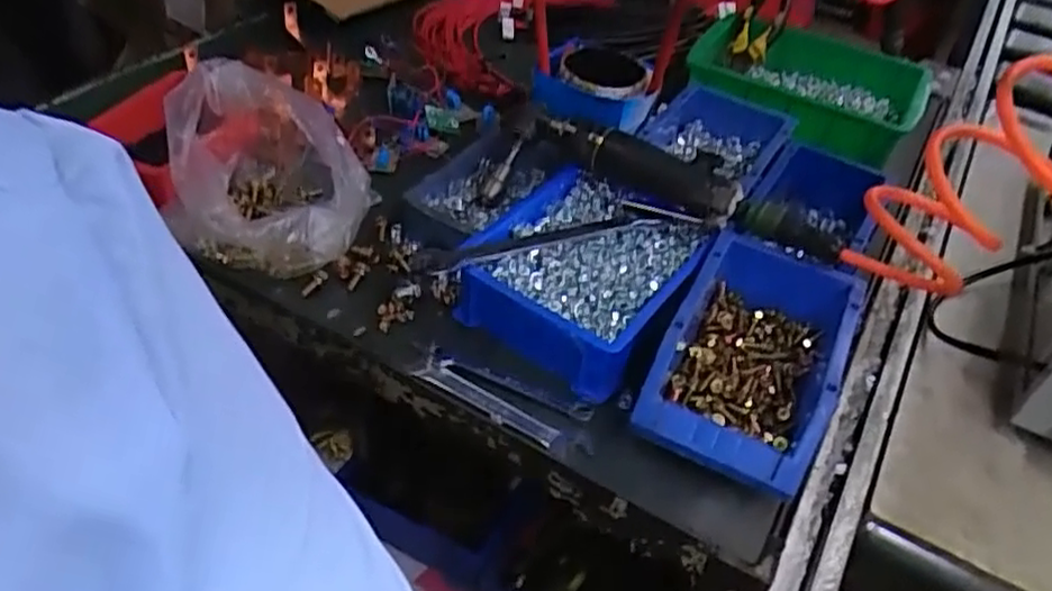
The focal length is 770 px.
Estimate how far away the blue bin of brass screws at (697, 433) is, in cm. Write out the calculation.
Edges: (796, 259), (709, 467)
Actual span ≈ 16.1 cm
Apparent span = sqrt((796 - 709)^2 + (467 - 259)^2) = 225 px
Distance from the camera = focal length * actual span / apparent span = 770 * 16.1 / 225 = 55.1 cm
